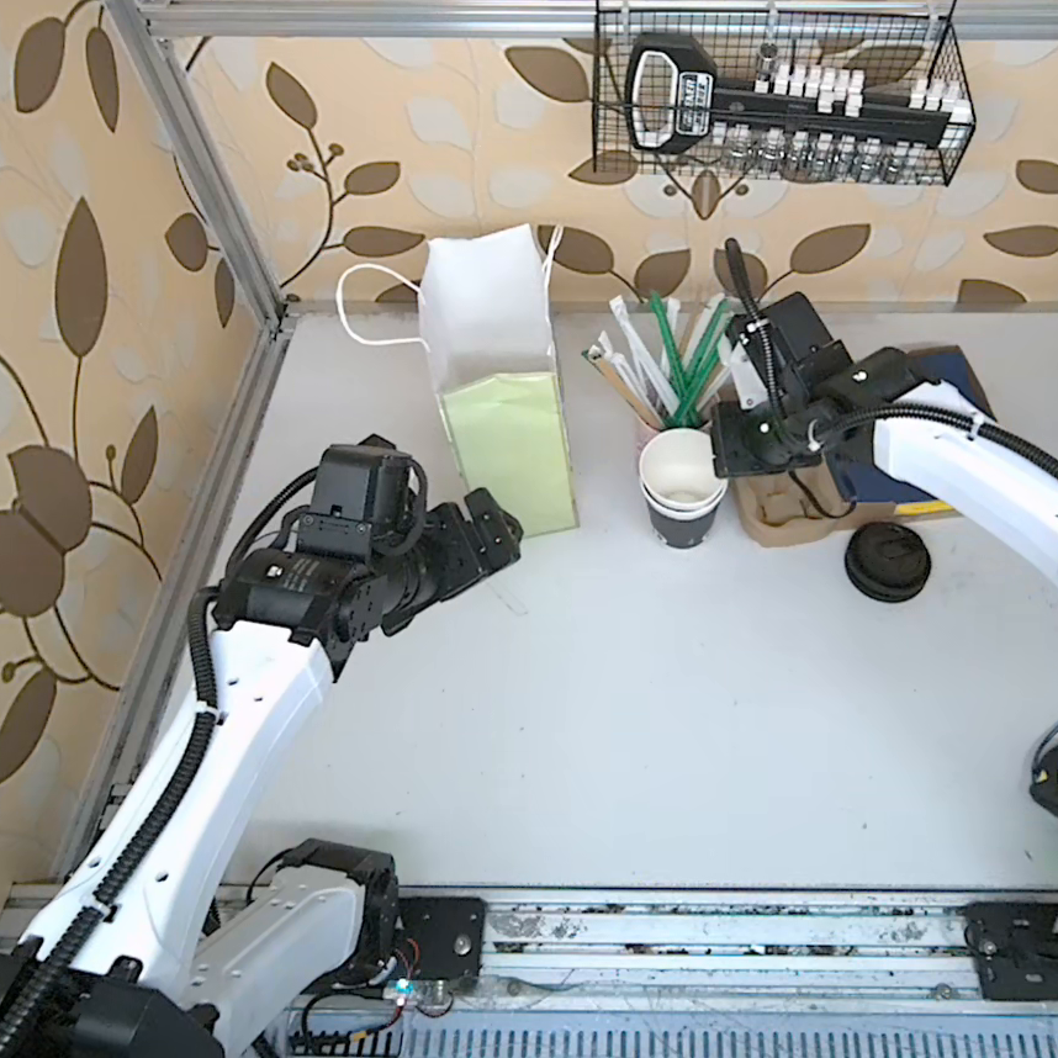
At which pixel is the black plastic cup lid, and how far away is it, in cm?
(885, 561), 96.3 cm
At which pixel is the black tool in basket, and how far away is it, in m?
(676, 104), 0.861 m
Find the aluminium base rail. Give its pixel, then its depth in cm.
(488, 980), 74.3 cm
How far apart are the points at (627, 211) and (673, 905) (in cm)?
76.3
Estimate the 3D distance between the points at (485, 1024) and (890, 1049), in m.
0.321
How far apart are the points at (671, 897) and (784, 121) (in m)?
0.704
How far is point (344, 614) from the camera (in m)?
0.546
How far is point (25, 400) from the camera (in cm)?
80.1
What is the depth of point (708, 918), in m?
0.776
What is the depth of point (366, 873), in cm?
65.6
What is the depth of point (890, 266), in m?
1.213
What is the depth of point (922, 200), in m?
1.129
